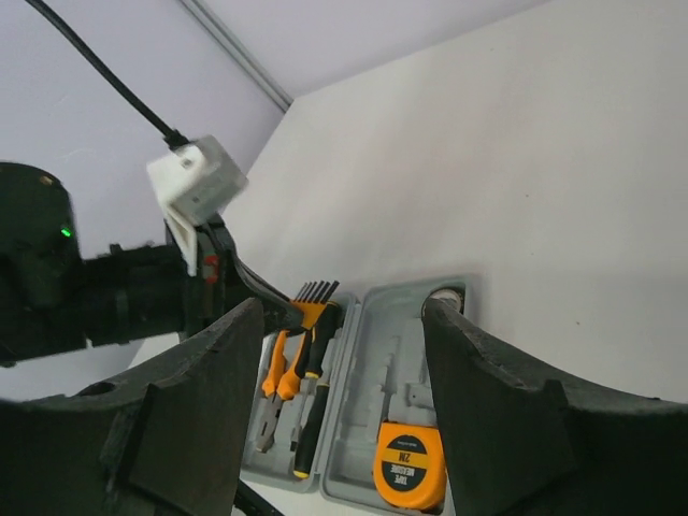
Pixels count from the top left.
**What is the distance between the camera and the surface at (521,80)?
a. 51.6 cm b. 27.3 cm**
a

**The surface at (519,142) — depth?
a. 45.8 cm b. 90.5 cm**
a

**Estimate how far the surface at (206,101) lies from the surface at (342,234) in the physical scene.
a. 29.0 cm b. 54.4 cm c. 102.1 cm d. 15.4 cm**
b

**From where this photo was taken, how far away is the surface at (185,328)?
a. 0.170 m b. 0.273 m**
b

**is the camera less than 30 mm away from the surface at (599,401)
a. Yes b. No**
b

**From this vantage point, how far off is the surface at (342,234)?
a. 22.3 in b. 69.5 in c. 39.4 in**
a

